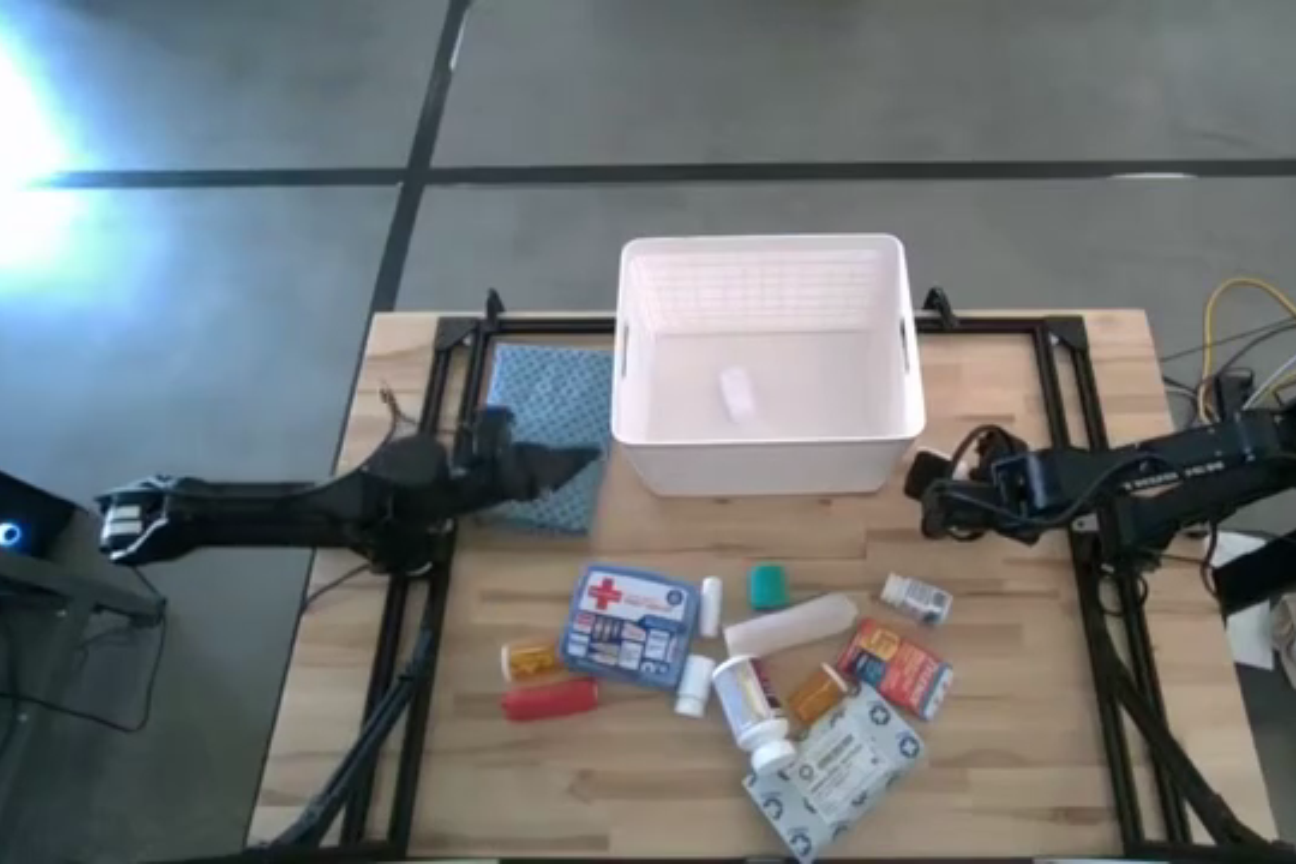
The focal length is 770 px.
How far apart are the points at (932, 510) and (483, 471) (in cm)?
49.6
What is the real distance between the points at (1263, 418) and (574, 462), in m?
0.676
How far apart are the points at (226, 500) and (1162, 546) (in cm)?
103.0
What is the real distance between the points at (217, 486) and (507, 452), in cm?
30.7
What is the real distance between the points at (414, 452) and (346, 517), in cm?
12.3
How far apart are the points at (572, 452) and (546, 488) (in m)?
0.050
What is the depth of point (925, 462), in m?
0.925
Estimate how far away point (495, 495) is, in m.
0.844
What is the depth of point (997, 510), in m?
0.814
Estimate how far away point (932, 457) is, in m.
0.928
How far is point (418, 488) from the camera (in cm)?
77.1
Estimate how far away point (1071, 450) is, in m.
0.774
